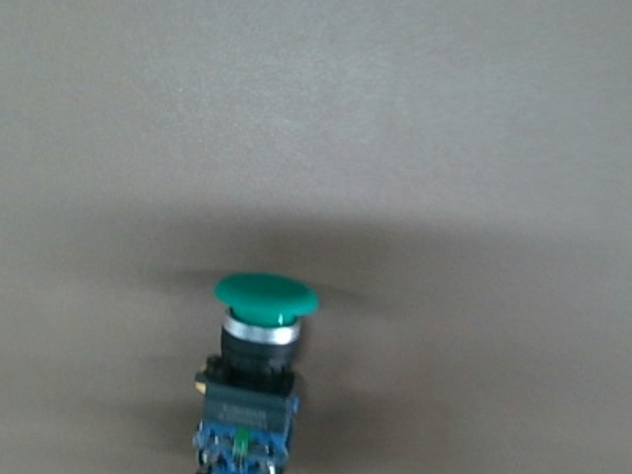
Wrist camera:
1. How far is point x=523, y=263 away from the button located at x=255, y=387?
It comes to 4.5 inches.
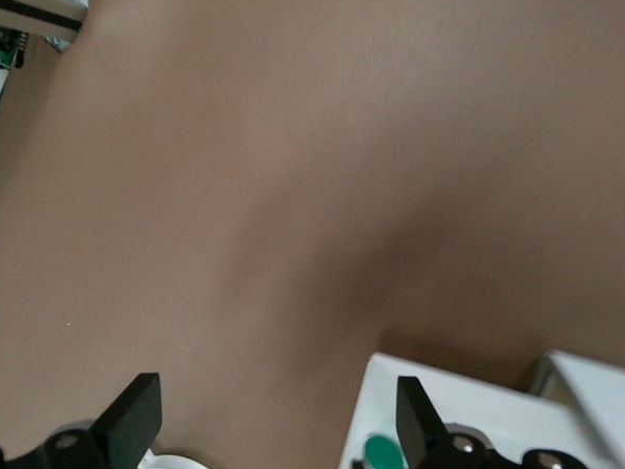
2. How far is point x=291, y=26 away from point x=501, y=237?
It comes to 10.8 inches.
